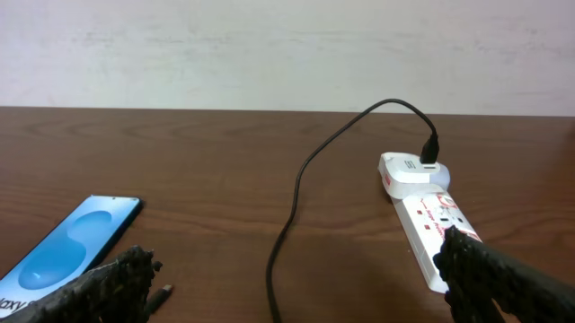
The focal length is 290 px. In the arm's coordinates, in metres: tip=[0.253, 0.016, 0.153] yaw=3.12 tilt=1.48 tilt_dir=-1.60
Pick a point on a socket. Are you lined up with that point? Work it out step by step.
Socket: at (436, 225)
Spot straight below the gripper: below the picture
Gap right in the picture: about 0.157 m
Gap up in the picture: about 0.161 m
Picture right, in the arm's axes = (cos(yaw), sin(yaw)) = (cos(3.12), sin(3.12)) = (-1.000, 0.022)
Picture up, in the arm's axes = (-sin(yaw), cos(yaw)) = (-0.022, -1.000)
Move = gap right * picture right + gap up * picture up = 0.157 * (-1.000, 0.022) + 0.161 * (-0.022, -1.000) = (-0.161, -0.158) m
Goal = tip + move = (0.253, 0.016) + (-0.161, -0.158) = (0.092, -0.142) m
Length of the move = sqrt((-0.161)^2 + (-0.158)^2) = 0.226 m
Lined up (within 0.02 m)? 0.226 >= 0.02, so no
